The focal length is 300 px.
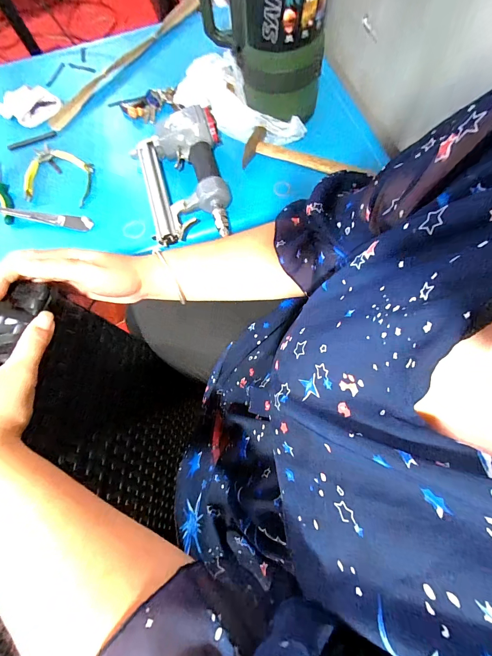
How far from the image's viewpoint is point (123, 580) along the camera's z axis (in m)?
0.160

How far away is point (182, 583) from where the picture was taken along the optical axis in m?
0.167

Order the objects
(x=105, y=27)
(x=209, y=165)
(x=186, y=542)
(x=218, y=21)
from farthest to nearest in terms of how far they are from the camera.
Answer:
(x=105, y=27)
(x=218, y=21)
(x=209, y=165)
(x=186, y=542)

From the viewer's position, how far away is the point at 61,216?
1.755 ft

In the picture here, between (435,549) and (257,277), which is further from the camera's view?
(257,277)

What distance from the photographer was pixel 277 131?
1.903 ft

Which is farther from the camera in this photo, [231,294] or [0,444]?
[231,294]

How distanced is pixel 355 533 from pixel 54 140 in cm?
80.9

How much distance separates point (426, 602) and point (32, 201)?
0.743m

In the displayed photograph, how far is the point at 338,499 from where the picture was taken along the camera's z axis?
7.62 inches

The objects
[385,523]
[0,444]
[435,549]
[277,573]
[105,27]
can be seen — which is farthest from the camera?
[105,27]

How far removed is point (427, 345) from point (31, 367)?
11.29 inches

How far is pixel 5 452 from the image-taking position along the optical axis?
0.198 m

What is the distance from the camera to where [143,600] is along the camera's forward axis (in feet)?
0.505

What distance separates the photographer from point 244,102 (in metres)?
0.572

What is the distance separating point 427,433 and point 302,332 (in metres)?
0.124

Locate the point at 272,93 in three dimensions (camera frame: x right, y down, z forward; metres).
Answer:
(0.048, -0.417, 0.532)

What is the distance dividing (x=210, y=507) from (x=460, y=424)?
0.406 metres

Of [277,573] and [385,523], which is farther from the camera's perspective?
[277,573]

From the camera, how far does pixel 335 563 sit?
18.3 centimetres

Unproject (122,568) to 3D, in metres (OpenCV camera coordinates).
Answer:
(-0.068, 0.133, 0.166)

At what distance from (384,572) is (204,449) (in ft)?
1.261

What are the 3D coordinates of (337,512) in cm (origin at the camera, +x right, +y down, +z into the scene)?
(5.9, 11.8, 19.1)
